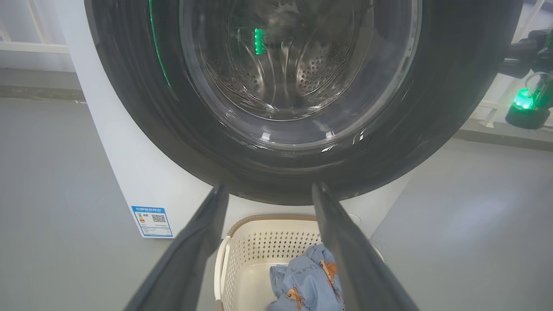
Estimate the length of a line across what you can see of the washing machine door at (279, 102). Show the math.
True span ≈ 47.1 cm
Endpoints: (122, 102), (478, 102)
Apparent span = 478 − 122 = 356 px
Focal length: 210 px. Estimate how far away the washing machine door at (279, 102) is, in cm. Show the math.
Depth = focal length × true span ÷ apparent span = 210 × 47.1 ÷ 356 = 27.8 cm
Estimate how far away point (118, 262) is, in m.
0.448
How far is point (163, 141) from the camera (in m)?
0.308
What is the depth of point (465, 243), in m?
0.611
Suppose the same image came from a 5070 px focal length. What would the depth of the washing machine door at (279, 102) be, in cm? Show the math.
Depth = focal length × true span ÷ apparent span = 5070 × 47.1 ÷ 356 = 670.8 cm
